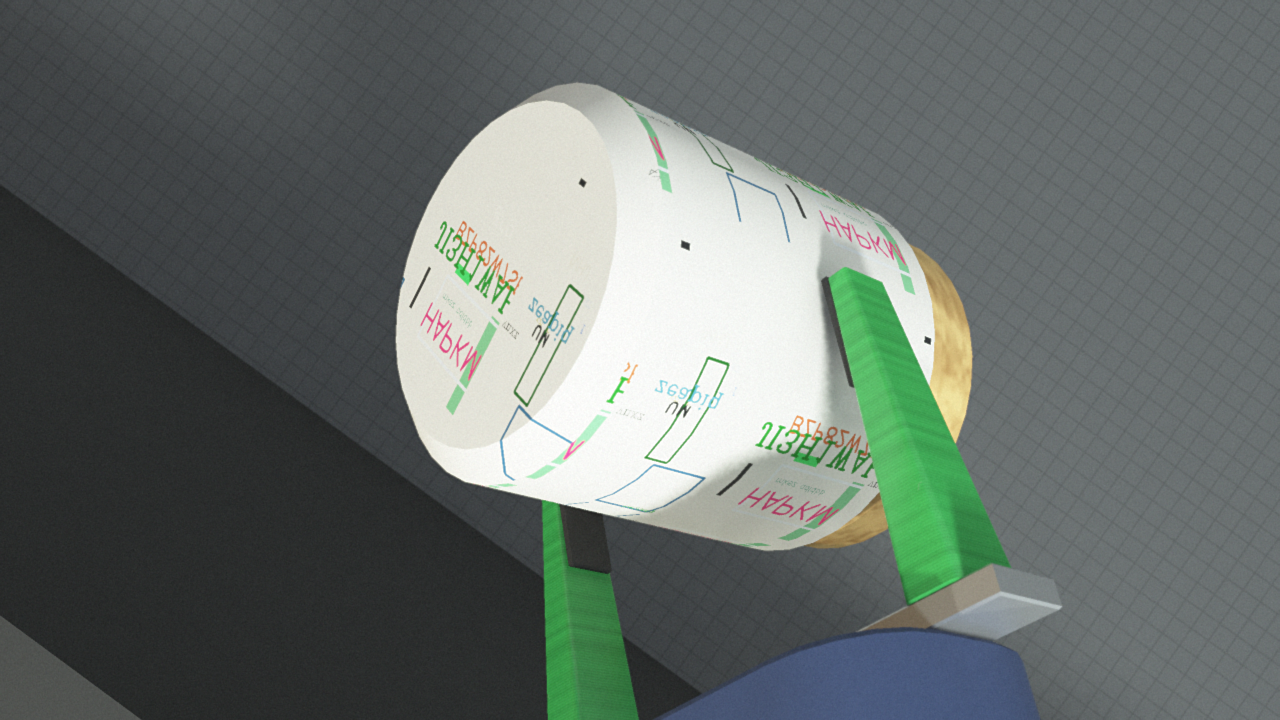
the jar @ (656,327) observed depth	29 centimetres.
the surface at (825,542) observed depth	36 centimetres.
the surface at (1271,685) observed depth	124 centimetres.
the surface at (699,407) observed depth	30 centimetres.
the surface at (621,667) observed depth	35 centimetres.
